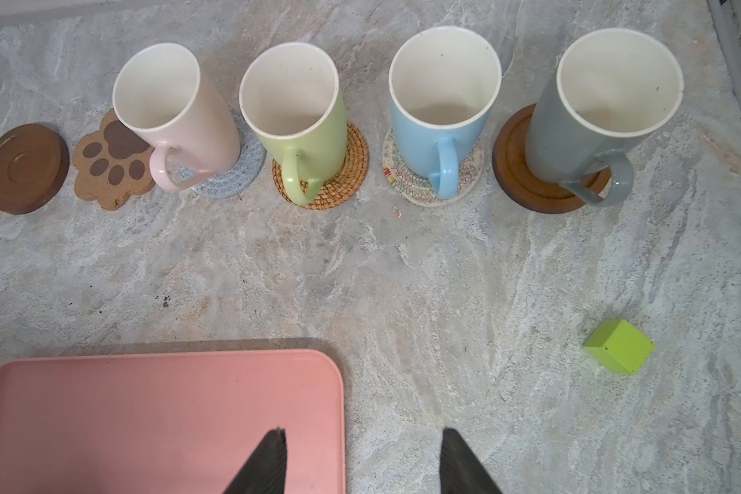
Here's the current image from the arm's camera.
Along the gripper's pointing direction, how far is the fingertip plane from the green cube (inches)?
approx. 5.9 inches
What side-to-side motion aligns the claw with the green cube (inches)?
right: 8.3 inches
